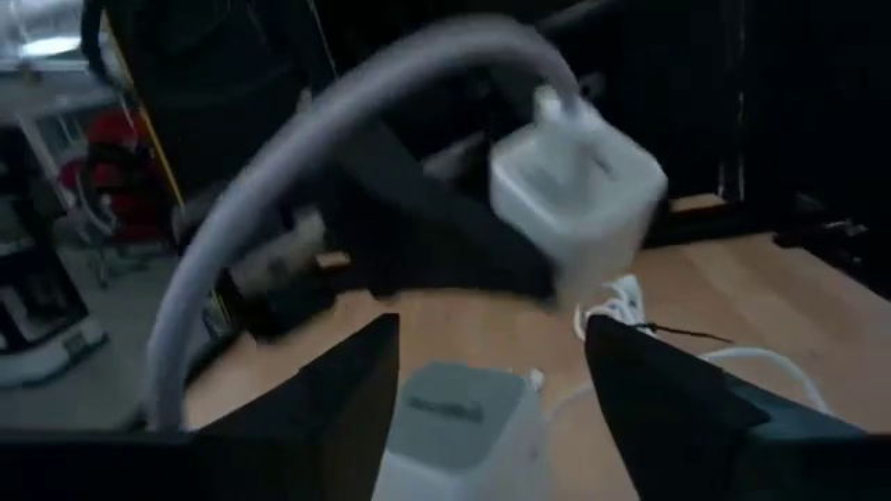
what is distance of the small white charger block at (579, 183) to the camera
Maybe 9.9 centimeters.
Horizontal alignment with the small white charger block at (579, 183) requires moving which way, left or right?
I'd say right.
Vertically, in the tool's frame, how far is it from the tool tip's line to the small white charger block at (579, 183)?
You need 3.6 centimeters up.
